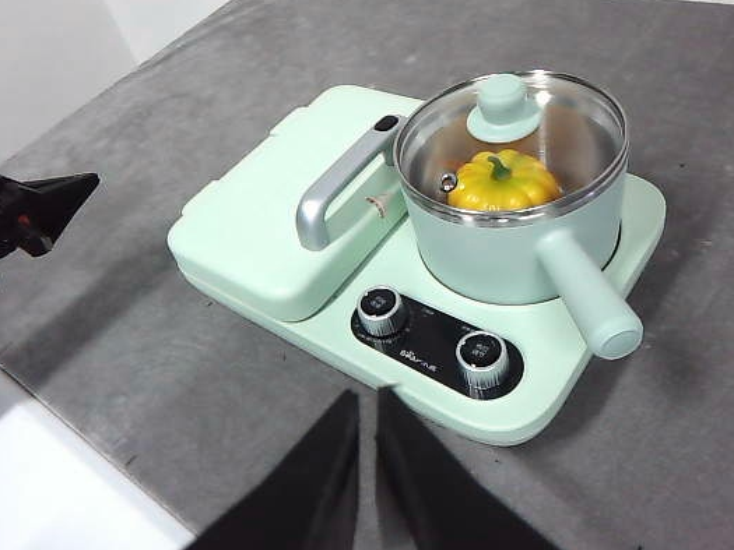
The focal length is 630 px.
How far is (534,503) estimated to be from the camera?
16.30 inches

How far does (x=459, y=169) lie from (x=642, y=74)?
32.5 cm

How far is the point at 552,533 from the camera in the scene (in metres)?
0.399

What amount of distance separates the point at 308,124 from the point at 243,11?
1.760 feet

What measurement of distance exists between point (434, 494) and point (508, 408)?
0.334m

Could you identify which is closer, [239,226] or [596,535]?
[596,535]

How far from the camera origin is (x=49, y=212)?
1.806ft

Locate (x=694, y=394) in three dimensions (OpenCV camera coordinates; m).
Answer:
(0.224, 0.082, 0.437)

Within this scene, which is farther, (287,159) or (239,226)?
(287,159)

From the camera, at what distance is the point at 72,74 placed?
151.1cm

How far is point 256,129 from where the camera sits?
2.589 ft

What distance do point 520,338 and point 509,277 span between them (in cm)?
4.3

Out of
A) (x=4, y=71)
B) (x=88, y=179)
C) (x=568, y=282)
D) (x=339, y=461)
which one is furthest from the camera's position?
(x=4, y=71)

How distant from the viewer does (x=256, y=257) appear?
50.2 centimetres

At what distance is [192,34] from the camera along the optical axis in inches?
40.23

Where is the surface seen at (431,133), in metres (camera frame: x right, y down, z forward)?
(0.048, -0.107, 0.472)

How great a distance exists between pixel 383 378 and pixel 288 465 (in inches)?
13.84

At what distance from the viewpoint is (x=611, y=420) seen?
43.8 centimetres

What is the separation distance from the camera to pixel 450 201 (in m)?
0.475

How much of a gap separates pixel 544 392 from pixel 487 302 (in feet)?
0.271

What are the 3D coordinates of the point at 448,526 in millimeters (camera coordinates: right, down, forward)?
(10, 30, 75)

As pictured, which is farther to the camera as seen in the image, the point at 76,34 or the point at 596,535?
the point at 76,34

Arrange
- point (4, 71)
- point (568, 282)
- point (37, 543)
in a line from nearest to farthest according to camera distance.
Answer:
1. point (568, 282)
2. point (37, 543)
3. point (4, 71)
